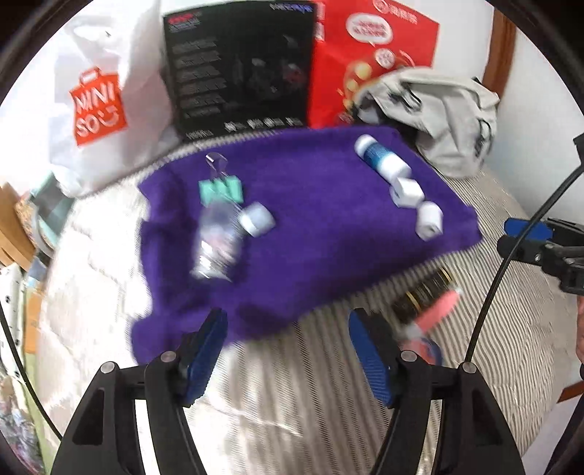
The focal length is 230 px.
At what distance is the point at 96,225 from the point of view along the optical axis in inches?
8.74

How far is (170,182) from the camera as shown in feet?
0.704

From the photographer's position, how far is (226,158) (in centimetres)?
24.9

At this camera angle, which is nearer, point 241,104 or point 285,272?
point 285,272

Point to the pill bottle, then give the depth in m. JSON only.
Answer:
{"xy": [216, 240], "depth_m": 0.172}

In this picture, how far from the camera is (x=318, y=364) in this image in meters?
0.152

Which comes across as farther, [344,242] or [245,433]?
[344,242]

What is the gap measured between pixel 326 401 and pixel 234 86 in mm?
385

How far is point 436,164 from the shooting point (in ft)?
0.958

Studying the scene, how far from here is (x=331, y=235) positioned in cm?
21.2

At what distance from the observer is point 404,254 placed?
0.165m

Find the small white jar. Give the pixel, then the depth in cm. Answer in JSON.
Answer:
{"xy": [429, 221], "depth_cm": 19.6}

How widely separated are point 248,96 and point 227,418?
1.260 feet

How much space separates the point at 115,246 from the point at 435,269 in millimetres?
352

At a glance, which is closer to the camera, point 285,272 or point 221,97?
point 285,272

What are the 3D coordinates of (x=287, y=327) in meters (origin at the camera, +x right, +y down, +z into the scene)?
(0.000, 0.057, 0.167)

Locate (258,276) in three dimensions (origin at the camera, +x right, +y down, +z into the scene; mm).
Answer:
(-25, 19, 187)

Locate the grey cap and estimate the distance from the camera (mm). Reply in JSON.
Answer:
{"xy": [257, 219], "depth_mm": 194}

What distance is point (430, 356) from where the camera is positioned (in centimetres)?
12.9

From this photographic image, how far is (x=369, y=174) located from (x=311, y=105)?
15.6cm
